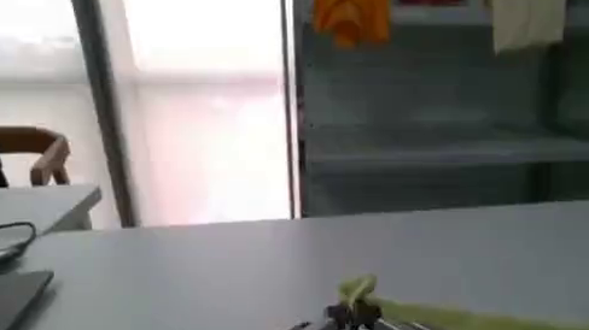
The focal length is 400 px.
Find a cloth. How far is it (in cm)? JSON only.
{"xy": [351, 12], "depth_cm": 91.5}
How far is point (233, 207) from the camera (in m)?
1.684
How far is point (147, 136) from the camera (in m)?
1.559
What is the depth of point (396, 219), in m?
0.522
